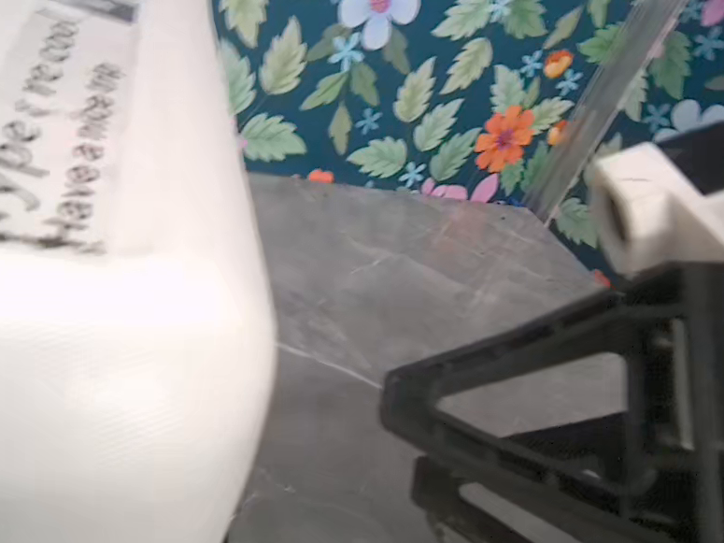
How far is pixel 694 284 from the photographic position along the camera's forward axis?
140mm

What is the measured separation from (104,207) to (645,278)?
11.8 centimetres

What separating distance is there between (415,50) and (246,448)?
0.60 metres

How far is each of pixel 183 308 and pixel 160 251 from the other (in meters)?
0.01

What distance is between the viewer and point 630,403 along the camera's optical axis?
141mm

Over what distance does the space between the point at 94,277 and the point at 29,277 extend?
0.01m

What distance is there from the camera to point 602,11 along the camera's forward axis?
2.480 ft

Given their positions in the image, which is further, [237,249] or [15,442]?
[237,249]

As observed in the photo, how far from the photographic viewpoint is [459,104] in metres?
0.74

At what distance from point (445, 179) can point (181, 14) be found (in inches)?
24.20

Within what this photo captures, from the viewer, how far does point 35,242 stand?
0.11 meters

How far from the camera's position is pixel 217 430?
118 mm

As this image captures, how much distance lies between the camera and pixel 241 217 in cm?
14.5

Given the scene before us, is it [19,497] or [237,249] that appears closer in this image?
[19,497]

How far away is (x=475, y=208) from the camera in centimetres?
76.4

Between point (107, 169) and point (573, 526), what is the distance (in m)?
0.12

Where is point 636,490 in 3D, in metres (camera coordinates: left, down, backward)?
(-0.053, 0.040, -0.127)

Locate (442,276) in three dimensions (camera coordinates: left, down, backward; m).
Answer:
(-0.073, 0.004, -0.605)

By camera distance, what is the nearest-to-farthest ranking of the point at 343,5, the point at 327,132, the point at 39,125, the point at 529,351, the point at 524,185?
the point at 39,125 < the point at 529,351 < the point at 343,5 < the point at 327,132 < the point at 524,185

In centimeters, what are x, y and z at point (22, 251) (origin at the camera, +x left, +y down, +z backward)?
(5.8, -0.3, -10.3)

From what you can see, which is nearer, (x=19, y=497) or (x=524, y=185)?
(x=19, y=497)

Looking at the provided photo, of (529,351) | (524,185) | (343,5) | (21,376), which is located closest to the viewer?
(21,376)

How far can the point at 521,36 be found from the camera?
726 millimetres
